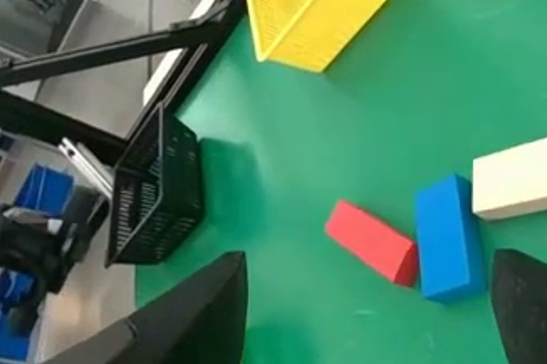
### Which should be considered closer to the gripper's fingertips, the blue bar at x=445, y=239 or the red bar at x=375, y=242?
The blue bar.

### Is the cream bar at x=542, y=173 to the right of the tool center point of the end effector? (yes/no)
Yes.

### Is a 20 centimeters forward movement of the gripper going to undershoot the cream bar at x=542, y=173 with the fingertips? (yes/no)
No.

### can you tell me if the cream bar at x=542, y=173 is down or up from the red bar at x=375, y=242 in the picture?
Up.

